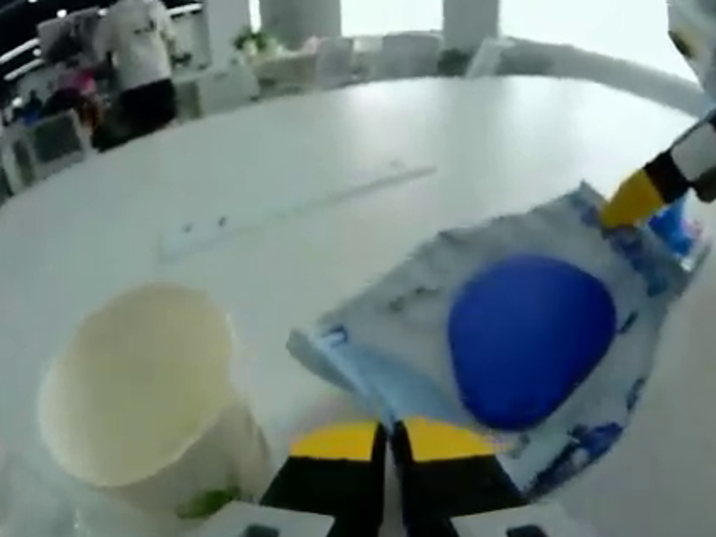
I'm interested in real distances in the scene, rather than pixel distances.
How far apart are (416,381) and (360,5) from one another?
4379 mm

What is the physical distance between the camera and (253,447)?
99 millimetres

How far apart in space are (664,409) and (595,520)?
77 millimetres

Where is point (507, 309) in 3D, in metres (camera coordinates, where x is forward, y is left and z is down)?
(0.158, -0.069, 0.019)

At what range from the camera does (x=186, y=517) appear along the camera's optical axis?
81mm

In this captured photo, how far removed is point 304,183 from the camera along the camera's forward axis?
0.369 metres

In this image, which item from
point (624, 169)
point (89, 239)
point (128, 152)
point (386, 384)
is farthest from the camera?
point (128, 152)

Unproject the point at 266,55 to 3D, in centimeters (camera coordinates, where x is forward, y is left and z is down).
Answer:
(266.6, 82.1, -182.1)

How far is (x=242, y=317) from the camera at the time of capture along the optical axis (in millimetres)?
213

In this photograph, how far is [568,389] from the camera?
13.5cm

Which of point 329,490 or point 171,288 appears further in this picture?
point 171,288

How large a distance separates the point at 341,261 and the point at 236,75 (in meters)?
2.855

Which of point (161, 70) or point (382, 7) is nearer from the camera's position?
point (161, 70)

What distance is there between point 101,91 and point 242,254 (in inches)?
103.62

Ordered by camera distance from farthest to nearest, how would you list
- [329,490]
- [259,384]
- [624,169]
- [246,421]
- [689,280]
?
[624,169], [689,280], [259,384], [246,421], [329,490]

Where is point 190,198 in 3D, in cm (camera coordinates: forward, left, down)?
(36.8, 18.8, -7.7)

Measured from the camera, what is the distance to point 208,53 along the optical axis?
169.31 inches

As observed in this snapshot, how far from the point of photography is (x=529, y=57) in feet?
6.739

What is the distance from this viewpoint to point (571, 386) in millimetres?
136

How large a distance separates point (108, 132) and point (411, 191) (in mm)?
2326

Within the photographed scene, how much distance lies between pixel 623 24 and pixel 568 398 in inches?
96.76

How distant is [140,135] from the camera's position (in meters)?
1.966

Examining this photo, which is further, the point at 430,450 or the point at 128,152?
the point at 128,152
